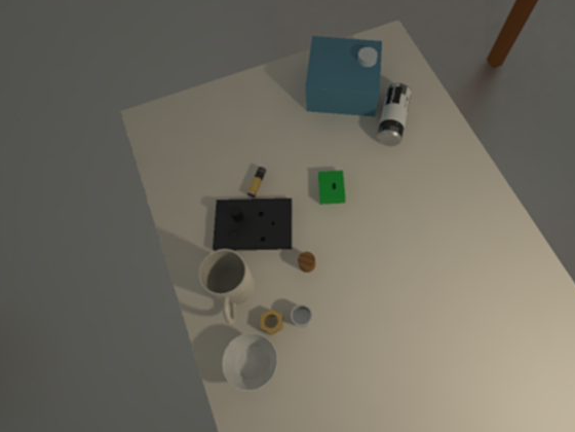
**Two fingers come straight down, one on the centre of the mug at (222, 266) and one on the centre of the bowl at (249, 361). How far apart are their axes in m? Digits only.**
0.144

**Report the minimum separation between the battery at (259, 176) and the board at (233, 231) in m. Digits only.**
0.008

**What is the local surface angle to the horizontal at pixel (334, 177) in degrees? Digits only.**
1

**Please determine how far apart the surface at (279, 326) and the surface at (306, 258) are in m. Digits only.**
0.132

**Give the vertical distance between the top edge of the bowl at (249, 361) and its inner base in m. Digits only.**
0.044

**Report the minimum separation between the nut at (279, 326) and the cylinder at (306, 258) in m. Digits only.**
0.092

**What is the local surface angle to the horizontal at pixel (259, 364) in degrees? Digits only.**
0

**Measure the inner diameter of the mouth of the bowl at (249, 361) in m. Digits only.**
0.090

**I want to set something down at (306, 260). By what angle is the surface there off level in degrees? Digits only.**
1

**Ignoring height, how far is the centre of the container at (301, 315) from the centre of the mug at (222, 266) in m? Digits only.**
0.140

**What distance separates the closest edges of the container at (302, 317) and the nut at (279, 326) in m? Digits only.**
0.016

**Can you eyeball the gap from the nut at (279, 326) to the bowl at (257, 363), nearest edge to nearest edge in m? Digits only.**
0.018

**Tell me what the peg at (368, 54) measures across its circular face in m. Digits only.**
0.040

